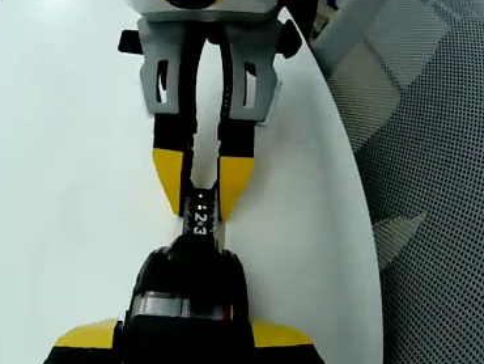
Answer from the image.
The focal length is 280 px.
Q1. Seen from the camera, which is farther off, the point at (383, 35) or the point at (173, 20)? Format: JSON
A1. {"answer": "point at (383, 35)"}

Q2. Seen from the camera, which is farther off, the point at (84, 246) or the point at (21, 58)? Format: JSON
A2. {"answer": "point at (21, 58)"}

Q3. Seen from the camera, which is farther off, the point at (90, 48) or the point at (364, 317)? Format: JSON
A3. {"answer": "point at (90, 48)"}

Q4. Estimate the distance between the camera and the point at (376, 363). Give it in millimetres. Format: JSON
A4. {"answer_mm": 148}

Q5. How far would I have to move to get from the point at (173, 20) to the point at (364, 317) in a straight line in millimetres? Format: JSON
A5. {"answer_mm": 233}

